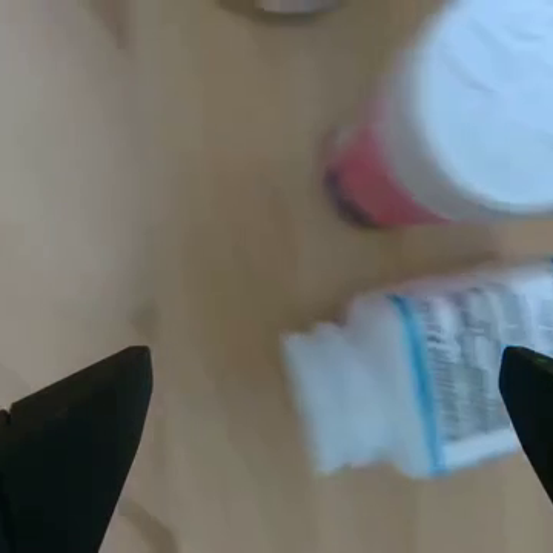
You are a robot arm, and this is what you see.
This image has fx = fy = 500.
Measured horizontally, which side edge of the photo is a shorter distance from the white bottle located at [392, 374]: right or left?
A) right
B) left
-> A) right
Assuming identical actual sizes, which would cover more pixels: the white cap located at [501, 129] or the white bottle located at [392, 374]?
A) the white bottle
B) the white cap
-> B) the white cap
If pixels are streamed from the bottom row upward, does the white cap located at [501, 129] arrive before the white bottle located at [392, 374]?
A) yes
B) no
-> B) no
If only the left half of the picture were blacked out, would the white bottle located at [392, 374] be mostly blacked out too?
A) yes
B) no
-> B) no
